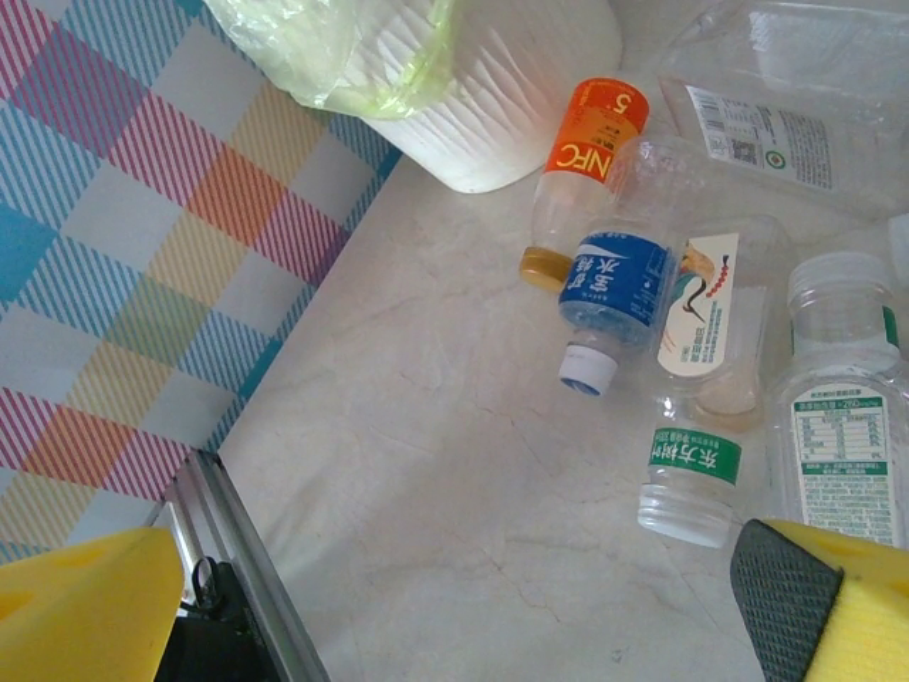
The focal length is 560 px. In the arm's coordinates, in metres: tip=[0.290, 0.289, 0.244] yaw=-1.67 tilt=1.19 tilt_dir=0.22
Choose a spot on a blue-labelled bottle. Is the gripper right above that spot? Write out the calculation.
Blue-labelled bottle: at (622, 269)
Going straight down, the gripper lands at: (786, 663)
Gap right in the image ~ -0.010 m
Gap up in the image ~ 0.191 m
Image right, in the arm's axes = (cos(yaw), sin(yaw)) = (cos(-1.67), sin(-1.67)) = (-0.099, -0.995)
Image up, in the arm's axes = (-sin(yaw), cos(yaw)) = (0.995, -0.099)
Move = gap right * image right + gap up * image up = -0.010 * (-0.099, -0.995) + 0.191 * (0.995, -0.099) = (0.191, -0.009) m
Goal = tip + move = (0.290, 0.289) + (0.191, -0.009) = (0.481, 0.280) m
Distance to move = sqrt(0.191**2 + (-0.009)**2) = 0.191 m
Lined up (within 0.02 m)? 0.191 >= 0.02, so no
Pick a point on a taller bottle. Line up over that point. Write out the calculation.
Taller bottle: at (607, 112)
Going straight down, the gripper lands at: (786, 663)
Gap right in the image ~ 0.006 m (measured parallel to the ground, though from here the point appears left of the landing spot)
Gap up in the image ~ 0.329 m
Image right, in the arm's axes = (cos(yaw), sin(yaw)) = (cos(-1.67), sin(-1.67)) = (-0.099, -0.995)
Image up, in the arm's axes = (-sin(yaw), cos(yaw)) = (0.995, -0.099)
Move = gap right * image right + gap up * image up = 0.006 * (-0.099, -0.995) + 0.329 * (0.995, -0.099) = (0.327, -0.039) m
Goal = tip + move = (0.290, 0.289) + (0.327, -0.039) = (0.617, 0.250) m
Distance to move = sqrt(0.327**2 + (-0.039)**2) = 0.329 m
Lined up already (within 0.02 m)? 0.329 >= 0.02, so no
